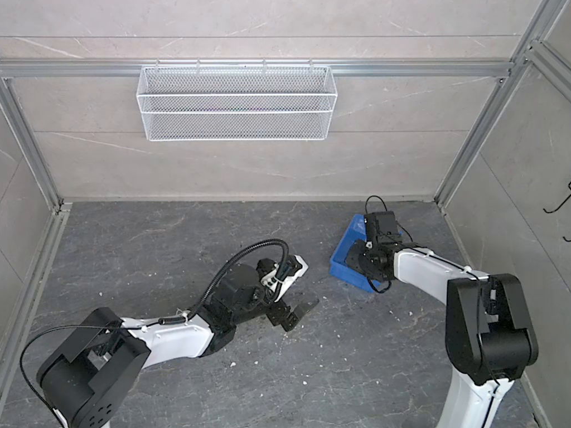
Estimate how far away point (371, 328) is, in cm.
96.7
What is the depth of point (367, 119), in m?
1.062
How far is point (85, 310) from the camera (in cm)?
99.9
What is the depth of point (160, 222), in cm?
118.7
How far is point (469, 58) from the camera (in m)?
0.939
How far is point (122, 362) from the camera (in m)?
0.480
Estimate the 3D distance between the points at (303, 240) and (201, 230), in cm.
28.9
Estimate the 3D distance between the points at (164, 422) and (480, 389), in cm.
57.7
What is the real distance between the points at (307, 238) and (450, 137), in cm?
47.3
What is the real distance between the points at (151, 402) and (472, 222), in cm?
99.3
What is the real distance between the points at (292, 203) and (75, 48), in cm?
70.4
